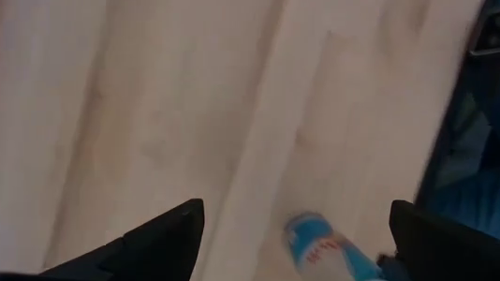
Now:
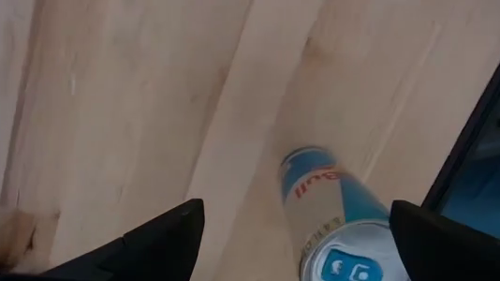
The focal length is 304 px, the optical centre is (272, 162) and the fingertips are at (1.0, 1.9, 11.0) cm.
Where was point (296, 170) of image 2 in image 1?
[302, 237]
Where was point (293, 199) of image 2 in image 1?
[307, 265]
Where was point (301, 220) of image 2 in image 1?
out of view
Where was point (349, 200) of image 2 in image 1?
[355, 268]
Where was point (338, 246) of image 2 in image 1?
out of view
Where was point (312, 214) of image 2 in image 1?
[328, 280]
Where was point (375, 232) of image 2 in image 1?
out of view
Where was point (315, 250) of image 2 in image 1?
out of view
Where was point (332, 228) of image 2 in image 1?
out of view
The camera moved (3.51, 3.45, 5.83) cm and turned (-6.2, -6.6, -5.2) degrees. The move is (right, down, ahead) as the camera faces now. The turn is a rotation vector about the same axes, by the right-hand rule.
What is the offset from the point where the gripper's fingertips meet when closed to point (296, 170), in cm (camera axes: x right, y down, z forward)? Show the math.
Same point in image 1: (302, 237)
Lens distortion: small
Without the rotation = (302, 237) rotated by (6.2, 6.6, 5.2) degrees = (331, 208)
Disparity in y = 208 − 170 = 38 px
Pixels from centre = 208 − 162 = 46 px
Depth = (focal length × move down − pixels from centre × move ahead) / disparity = (304 × 3.45 − 46 × 5.83) / 38 = (1048.8 − 268.18) / 38 = 780.62 / 38 = 20.5 cm
Right of the camera = (x − centre x) × depth / focal length = (296 − 272) × 20.5 / 304 = 1.6 cm
Down from the camera = (y − centre y) × depth / focal length = (170 − 162) × 20.5 / 304 = 0.5 cm
From the fingertips = (right, down, depth) − fingertips = (1.6, 0.5, 20.5) − (1.0, 1.9, 11.0) = (0.6, -1.4, 9.5) cm
Would closing now pinch that exact spot? no
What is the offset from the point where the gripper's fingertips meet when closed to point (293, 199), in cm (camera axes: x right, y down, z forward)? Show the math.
Same point in image 1: (307, 265)
Lens distortion: small
Without the rotation = (307, 265) rotated by (6.2, 6.6, 5.2) degrees = (333, 235)
Disparity in x = 333 − 293 = 40 px
Pixels from centre = 333 − 272 = 61 px
Depth = (focal length × move right − pixels from centre × move ahead) / disparity = (304 × 3.51 − 61 × 5.83) / 40 = (1067.04 − 355.63) / 40 = 711.41 / 40 = 17.8 cm
Right of the camera = (x − centre x) × depth / focal length = (293 − 272) × 17.8 / 304 = 1.2 cm
Down from the camera = (y − centre y) × depth / focal length = (199 − 162) × 17.8 / 304 = 2.2 cm
From the fingertips = (right, down, depth) − fingertips = (1.2, 2.2, 17.8) − (1.0, 1.9, 11.0) = (0.2, 0.3, 6.8) cm
Would closing now pinch that exact spot? no
